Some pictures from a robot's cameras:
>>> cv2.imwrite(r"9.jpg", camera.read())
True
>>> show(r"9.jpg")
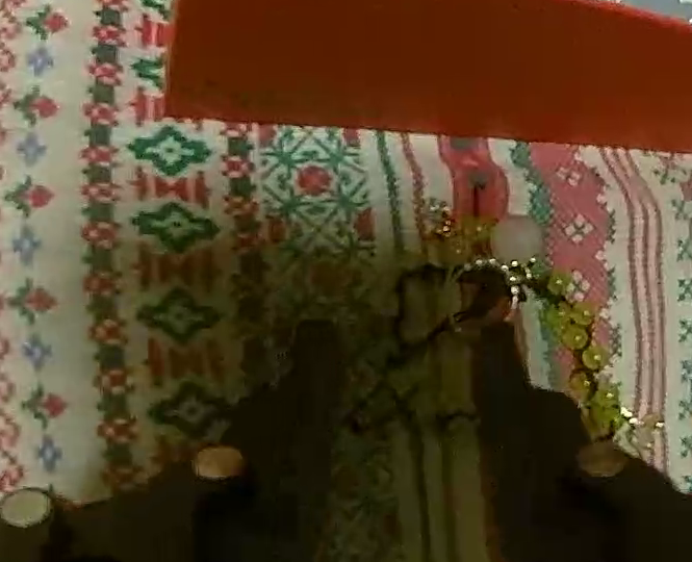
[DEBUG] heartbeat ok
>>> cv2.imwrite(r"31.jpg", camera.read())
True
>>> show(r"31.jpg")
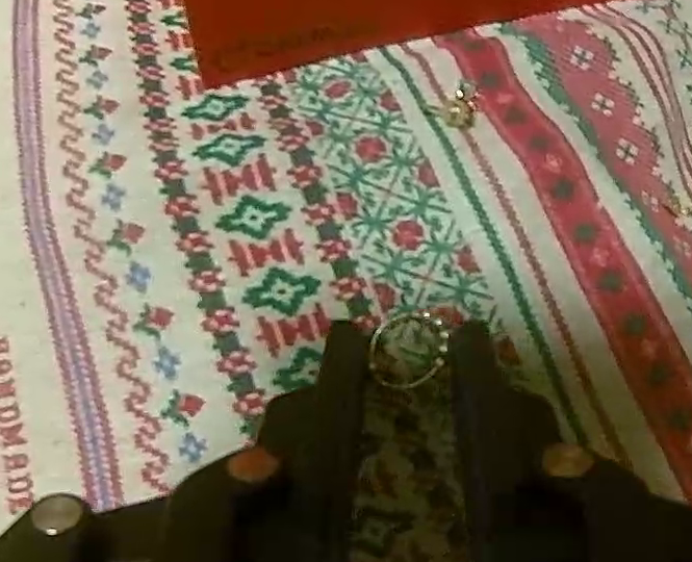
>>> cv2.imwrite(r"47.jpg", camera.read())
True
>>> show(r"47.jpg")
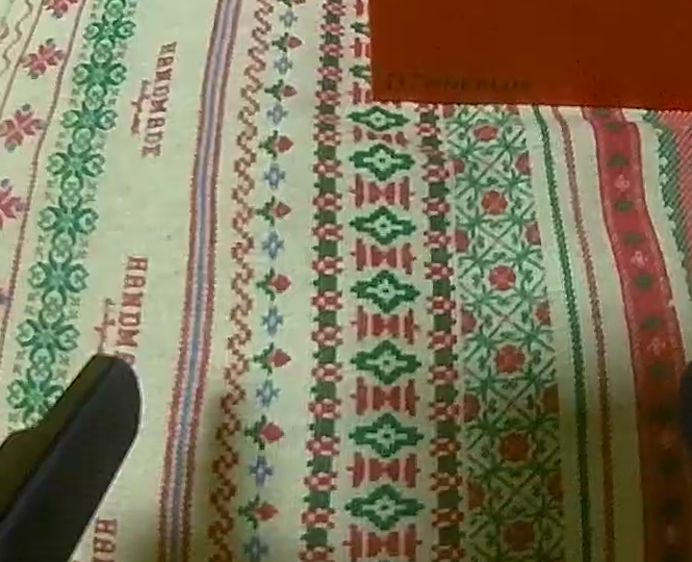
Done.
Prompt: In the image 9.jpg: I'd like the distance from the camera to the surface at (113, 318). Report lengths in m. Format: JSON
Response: {"answer_m": 0.112}

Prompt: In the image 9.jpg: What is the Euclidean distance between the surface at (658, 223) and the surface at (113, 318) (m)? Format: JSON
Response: {"answer_m": 0.136}

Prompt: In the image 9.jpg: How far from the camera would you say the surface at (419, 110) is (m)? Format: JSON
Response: {"answer_m": 0.130}

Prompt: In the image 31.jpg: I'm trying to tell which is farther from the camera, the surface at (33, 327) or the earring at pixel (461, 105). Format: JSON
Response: {"answer": "earring at pixel (461, 105)"}

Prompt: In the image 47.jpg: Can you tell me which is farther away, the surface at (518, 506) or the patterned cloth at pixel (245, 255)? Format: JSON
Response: {"answer": "patterned cloth at pixel (245, 255)"}

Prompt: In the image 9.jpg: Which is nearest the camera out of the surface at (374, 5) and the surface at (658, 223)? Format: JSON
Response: {"answer": "surface at (374, 5)"}

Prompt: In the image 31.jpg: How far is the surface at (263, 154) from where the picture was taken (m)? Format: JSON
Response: {"answer_m": 0.145}

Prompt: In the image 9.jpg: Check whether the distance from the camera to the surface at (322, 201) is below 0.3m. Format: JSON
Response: {"answer": true}

